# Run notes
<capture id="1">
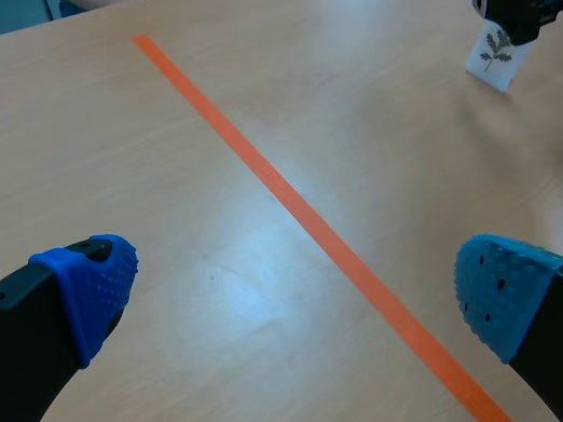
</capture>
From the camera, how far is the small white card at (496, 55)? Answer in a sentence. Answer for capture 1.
That's 50.0 cm.
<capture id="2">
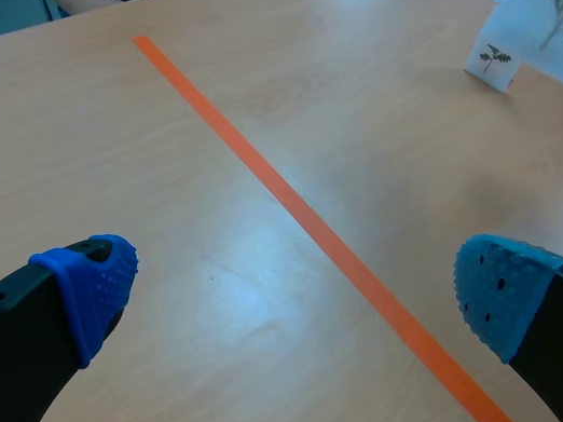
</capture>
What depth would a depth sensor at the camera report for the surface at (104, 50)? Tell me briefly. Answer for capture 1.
51.1 cm.
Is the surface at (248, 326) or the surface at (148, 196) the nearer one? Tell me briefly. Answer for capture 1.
Should be the surface at (248, 326).
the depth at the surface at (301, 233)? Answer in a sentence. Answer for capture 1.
It's about 36.3 cm away.
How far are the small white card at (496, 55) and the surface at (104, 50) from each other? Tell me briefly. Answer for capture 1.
Best guess: 45.9 cm.
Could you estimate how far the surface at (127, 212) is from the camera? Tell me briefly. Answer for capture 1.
36.5 cm, roughly.
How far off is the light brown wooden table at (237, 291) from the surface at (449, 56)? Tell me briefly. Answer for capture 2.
41.8 cm
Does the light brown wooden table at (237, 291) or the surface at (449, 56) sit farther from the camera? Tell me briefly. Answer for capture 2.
the surface at (449, 56)
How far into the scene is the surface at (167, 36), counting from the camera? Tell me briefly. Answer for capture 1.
53.7 cm.
